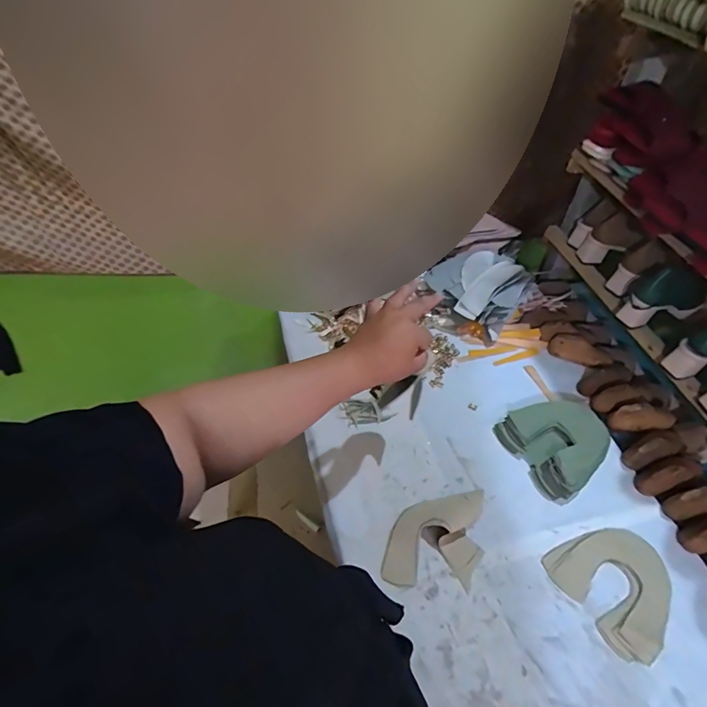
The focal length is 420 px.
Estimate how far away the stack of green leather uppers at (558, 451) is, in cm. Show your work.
Edges: (509, 411), (576, 495)
True size ≈ 20.3 cm
Size in pixels = √((576 - 509)² + (495 - 411)²) = 107 px
Distance = focal length × true size / size in pixels = 420 × 20.3 / 107 = 79.7 cm
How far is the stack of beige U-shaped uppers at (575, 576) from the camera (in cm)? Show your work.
Edges: (554, 547), (654, 661)
True size ≈ 23.7 cm
Size in pixels = √((654 - 554)² + (661 - 547)²) = 152 px
Distance = focal length × true size / size in pixels = 420 × 23.7 / 152 = 65.5 cm
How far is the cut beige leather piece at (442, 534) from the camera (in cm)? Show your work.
Edges: (384, 553), (483, 553)
True size ≈ 15.8 cm
Size in pixels = 483 - 384 = 99 px
Distance = focal length × true size / size in pixels = 420 × 15.8 / 99 = 67.0 cm
